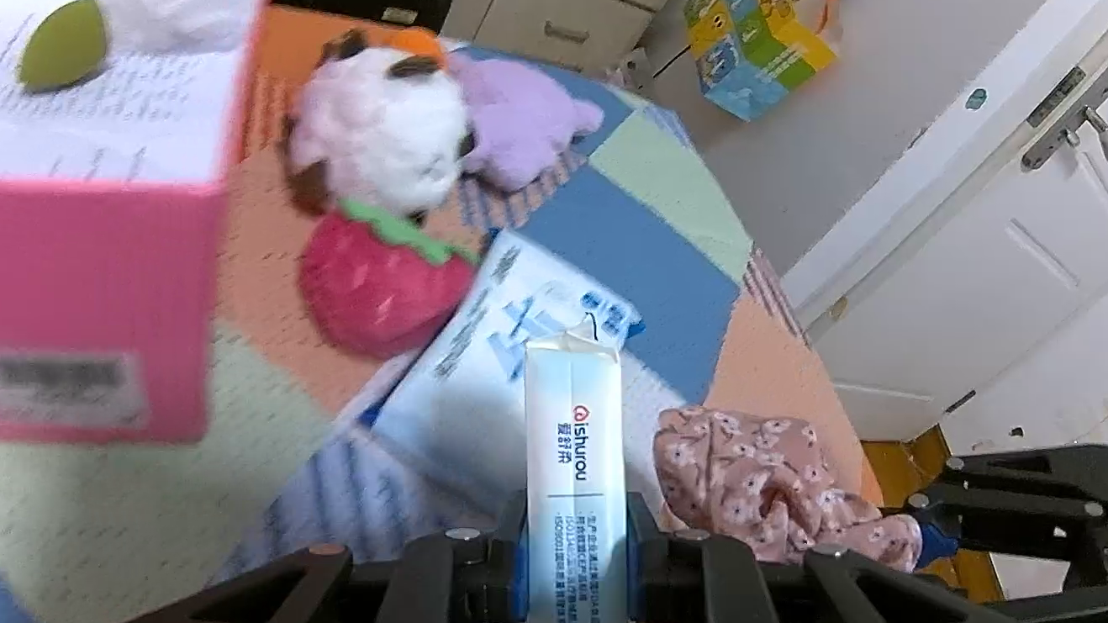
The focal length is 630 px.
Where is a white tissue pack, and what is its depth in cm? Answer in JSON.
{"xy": [576, 461], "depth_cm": 12.8}
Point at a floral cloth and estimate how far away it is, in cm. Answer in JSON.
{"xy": [754, 480], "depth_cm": 14.3}
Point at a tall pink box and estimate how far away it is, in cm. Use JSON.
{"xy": [58, 226], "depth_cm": 8.6}
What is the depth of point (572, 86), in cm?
44.0
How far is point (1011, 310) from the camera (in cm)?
109.3
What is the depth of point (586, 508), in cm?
12.6
